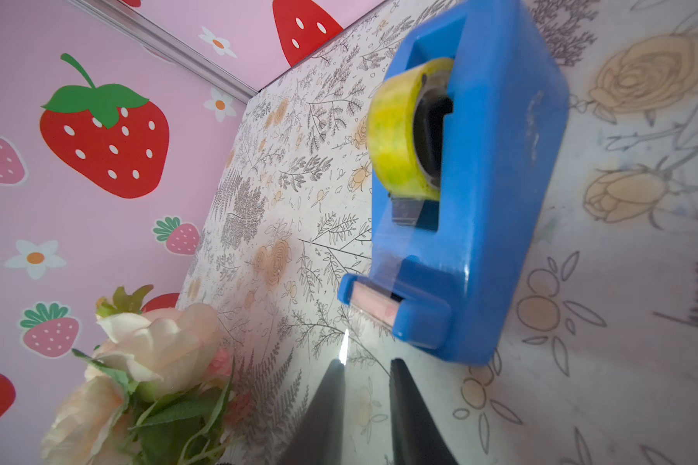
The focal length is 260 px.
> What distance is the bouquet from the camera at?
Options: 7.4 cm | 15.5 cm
15.5 cm
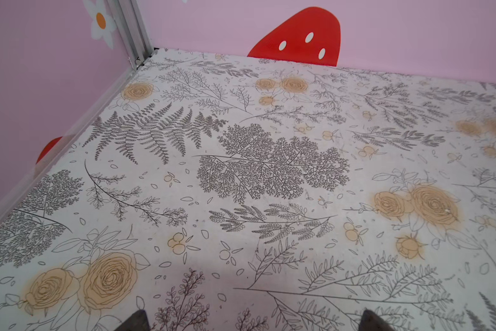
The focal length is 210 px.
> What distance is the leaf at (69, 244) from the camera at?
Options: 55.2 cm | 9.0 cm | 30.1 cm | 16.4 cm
16.4 cm
